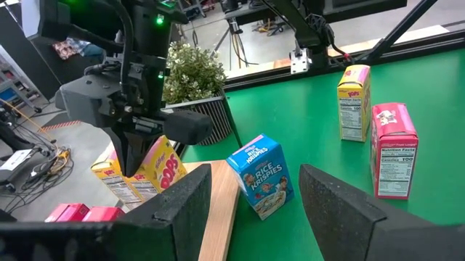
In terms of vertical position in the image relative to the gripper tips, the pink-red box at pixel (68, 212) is further down.
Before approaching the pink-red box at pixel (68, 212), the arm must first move 0.208 metres left and 0.129 metres down.
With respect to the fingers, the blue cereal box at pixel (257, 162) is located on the right.
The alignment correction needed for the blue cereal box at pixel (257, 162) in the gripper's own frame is 0.021 metres right and 0.093 metres down.
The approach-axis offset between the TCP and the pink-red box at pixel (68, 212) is 0.131 metres.
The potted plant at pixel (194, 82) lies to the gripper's left.
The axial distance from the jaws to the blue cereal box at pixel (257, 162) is 0.192 metres.
